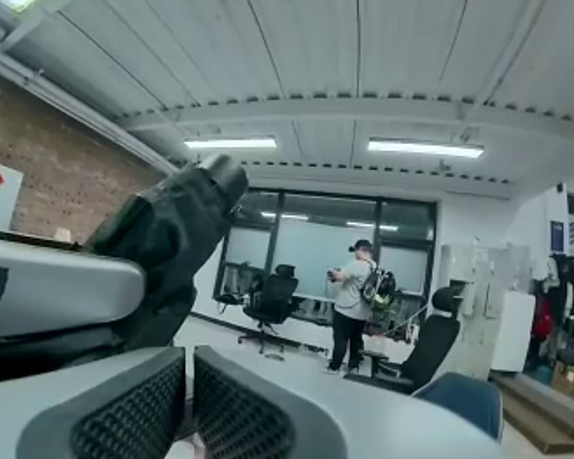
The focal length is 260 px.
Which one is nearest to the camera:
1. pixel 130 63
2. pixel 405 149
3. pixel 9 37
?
pixel 9 37

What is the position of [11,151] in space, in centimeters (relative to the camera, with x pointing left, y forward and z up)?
(282.7, 171.7, 85.7)

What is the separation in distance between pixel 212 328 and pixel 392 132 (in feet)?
12.622

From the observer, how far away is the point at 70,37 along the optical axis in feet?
5.245

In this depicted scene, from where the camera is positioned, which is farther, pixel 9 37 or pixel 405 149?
pixel 405 149

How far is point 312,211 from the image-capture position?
4.863 meters

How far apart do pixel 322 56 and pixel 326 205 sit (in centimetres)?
292.4

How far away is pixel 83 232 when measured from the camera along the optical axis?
2.881 metres

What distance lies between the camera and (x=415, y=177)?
4391 millimetres

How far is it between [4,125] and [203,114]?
2330 millimetres

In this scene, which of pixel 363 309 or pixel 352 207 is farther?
pixel 352 207

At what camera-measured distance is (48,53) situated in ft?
5.585

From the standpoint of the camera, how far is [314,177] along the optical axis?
467.2cm

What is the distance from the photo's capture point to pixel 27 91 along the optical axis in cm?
176.6

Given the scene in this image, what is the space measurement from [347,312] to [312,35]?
3006mm

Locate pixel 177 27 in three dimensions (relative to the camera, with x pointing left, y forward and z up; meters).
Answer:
(0.785, 1.740, 1.709)

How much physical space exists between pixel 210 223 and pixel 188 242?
0.021 meters

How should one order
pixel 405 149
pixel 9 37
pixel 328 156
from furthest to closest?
1. pixel 328 156
2. pixel 405 149
3. pixel 9 37

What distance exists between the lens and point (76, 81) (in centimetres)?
225.5

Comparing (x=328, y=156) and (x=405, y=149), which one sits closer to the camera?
(x=405, y=149)

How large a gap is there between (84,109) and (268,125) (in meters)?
2.331

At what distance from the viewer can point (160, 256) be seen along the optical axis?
11.3cm

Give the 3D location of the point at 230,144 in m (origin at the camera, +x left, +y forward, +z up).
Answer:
(0.660, 3.133, 1.053)
